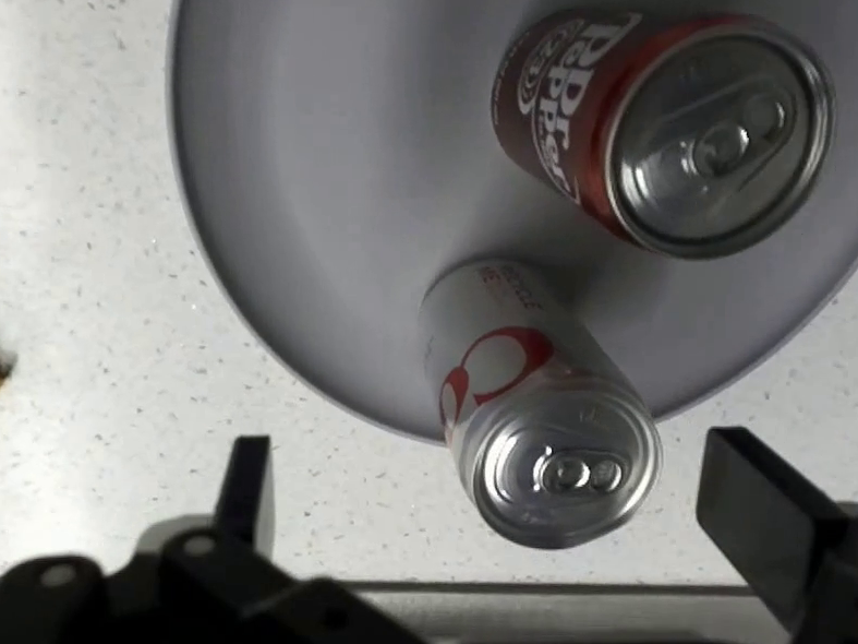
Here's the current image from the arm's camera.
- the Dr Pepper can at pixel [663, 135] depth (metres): 0.182
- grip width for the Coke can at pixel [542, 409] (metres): 0.053
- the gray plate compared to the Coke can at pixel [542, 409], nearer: Coke can
